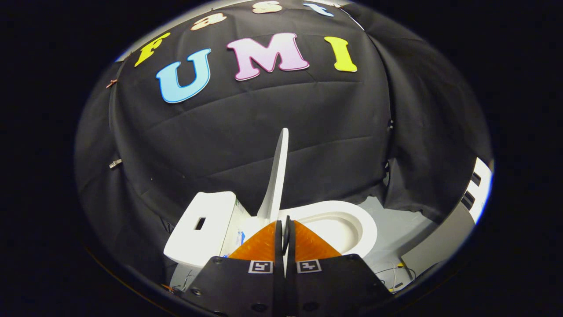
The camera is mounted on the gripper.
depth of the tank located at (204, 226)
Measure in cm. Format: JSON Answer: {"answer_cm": 35.1}
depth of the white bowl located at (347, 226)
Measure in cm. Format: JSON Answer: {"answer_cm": 49.2}
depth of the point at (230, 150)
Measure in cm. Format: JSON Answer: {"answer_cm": 66.4}
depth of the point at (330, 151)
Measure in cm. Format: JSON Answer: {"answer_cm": 78.6}
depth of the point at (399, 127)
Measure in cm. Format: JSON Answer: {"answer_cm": 73.1}
